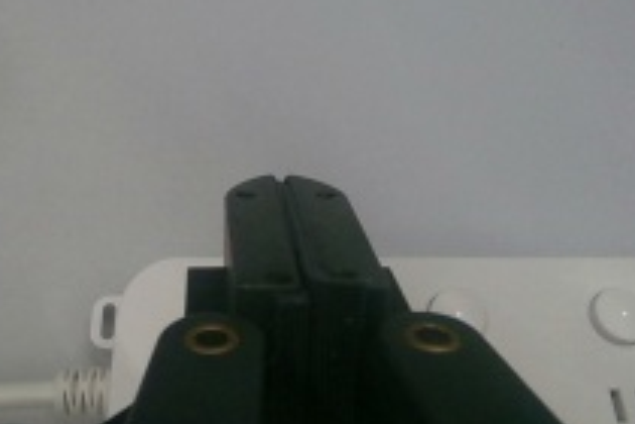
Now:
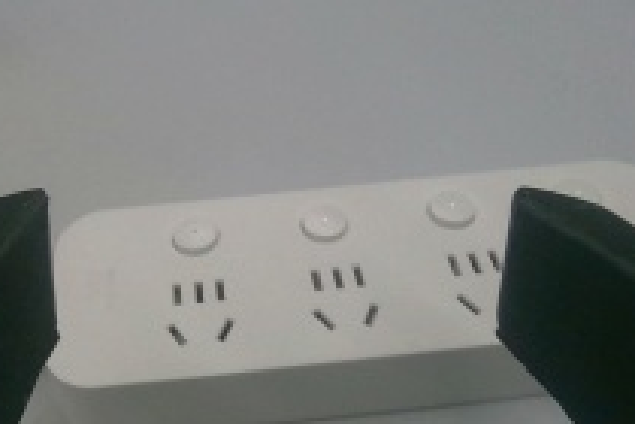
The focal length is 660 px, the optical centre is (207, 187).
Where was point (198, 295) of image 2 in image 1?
hidden
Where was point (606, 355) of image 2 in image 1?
on the gripper
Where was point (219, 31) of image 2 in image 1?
out of view
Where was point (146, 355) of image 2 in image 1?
out of view
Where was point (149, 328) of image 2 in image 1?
out of view
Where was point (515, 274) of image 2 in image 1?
on the gripper
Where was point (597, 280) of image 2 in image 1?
on the gripper
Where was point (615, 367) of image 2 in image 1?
on the gripper
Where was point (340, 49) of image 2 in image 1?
out of view
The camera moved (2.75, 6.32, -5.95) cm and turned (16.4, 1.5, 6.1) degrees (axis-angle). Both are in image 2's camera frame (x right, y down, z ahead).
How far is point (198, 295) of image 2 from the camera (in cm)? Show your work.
Match in image 1: hidden, so can't triangulate
Depth ≈ 19.9 cm
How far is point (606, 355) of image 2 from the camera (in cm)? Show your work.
Match in image 1: it moves with the camera, so can't triangulate
Depth ≈ 7.9 cm
